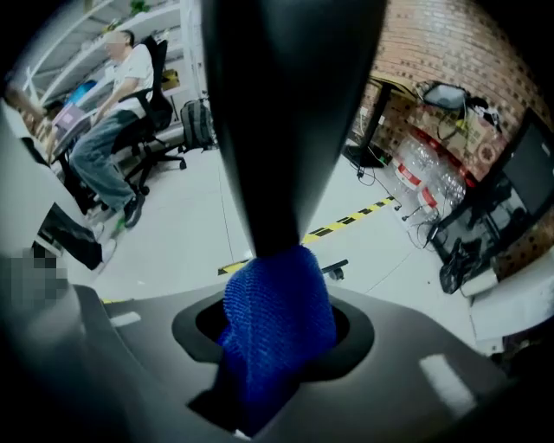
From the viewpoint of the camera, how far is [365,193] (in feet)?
2.302

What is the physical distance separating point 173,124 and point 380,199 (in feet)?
7.300

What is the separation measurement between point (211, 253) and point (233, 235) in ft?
0.375

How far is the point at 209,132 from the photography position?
1025 millimetres

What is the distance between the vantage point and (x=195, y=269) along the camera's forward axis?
1.470 feet

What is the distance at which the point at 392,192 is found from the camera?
0.700 metres

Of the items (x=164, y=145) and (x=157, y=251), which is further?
(x=164, y=145)

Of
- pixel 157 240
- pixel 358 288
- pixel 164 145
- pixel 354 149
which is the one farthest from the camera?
pixel 354 149

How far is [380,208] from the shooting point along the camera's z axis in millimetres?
636

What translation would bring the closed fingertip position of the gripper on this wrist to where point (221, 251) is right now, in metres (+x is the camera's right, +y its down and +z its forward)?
(-0.208, 0.075, 0.390)

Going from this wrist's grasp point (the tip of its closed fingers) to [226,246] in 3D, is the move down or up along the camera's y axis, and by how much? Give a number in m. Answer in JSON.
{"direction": "down", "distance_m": 0.055}

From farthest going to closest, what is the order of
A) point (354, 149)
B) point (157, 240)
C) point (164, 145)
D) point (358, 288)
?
1. point (354, 149)
2. point (164, 145)
3. point (157, 240)
4. point (358, 288)

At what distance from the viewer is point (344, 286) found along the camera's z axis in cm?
41.5

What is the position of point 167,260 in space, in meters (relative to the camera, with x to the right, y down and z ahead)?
(-0.464, 0.175, 0.460)

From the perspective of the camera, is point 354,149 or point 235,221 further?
point 354,149

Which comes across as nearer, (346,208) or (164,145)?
(346,208)

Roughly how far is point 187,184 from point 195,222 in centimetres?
33.9

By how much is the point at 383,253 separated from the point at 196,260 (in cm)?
81.0

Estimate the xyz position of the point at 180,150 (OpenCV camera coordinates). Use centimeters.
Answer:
(-91.0, -67.4, 101.5)

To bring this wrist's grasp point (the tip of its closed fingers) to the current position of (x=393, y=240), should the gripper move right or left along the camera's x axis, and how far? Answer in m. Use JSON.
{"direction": "right", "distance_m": 0.604}

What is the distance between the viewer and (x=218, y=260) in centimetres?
47.4

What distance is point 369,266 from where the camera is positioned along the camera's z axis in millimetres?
454

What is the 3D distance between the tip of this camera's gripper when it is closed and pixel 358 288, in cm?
48.7

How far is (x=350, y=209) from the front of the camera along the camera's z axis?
624 mm

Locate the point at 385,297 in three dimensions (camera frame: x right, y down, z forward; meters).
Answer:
(0.436, 0.305, 0.375)

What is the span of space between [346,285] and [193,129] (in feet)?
5.072

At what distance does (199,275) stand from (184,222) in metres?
0.286
